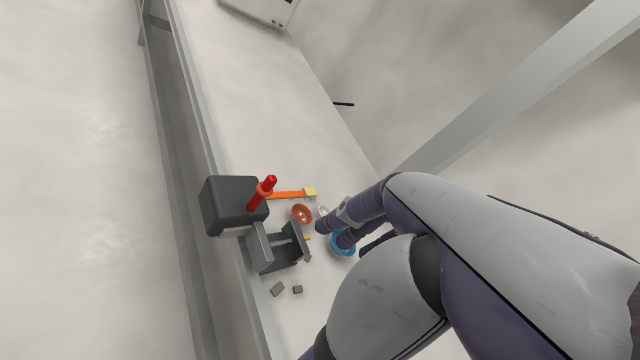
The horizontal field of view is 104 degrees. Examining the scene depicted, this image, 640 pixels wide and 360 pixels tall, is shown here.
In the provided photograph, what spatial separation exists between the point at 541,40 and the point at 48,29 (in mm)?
3340

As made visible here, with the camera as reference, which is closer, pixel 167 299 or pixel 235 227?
pixel 235 227

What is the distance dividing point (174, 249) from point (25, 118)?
3.582 ft

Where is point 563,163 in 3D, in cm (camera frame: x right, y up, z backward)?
(142.1, 9.6, -147.6)

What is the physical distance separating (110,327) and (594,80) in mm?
2705

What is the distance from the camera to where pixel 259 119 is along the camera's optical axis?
111.9 cm

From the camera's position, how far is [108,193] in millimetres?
1409

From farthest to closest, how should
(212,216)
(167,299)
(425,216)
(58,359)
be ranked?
(167,299), (58,359), (212,216), (425,216)

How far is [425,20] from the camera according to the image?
207.2 cm

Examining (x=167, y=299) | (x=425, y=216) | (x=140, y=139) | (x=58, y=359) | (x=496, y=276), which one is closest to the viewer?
(x=496, y=276)

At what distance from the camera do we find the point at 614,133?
1.334 metres

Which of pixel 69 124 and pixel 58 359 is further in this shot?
pixel 69 124

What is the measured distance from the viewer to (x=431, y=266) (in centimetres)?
7.2

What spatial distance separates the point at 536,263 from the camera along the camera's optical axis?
51 mm

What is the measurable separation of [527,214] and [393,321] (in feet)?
0.155

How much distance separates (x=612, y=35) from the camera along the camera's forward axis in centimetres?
63.5

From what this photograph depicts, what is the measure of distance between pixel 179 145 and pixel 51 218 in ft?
2.721

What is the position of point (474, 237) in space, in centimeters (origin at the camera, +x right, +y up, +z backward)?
(3.9, -1.5, -6.4)

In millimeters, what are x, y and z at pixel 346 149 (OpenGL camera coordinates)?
(148, 170, -1409)

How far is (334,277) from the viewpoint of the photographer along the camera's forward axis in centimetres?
83.1

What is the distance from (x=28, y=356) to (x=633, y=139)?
282.9 cm

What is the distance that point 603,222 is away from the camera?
4.470ft

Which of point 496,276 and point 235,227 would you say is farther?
point 235,227
